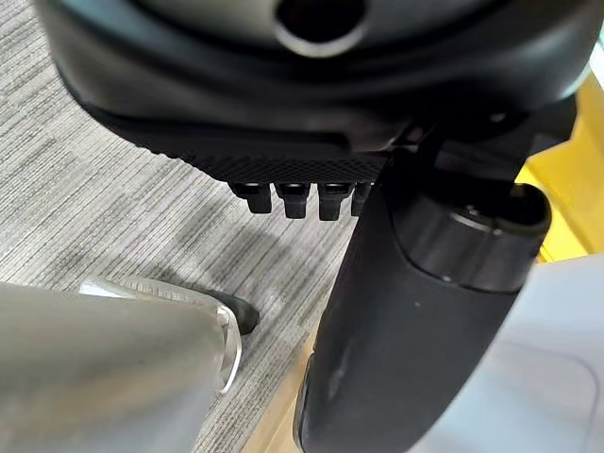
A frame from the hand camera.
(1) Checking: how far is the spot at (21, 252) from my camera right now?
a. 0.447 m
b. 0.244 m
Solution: a.
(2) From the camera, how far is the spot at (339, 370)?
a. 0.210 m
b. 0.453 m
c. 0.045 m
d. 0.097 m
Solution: d.
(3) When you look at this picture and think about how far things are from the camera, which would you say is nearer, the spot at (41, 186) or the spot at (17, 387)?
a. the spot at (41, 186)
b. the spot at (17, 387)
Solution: b.
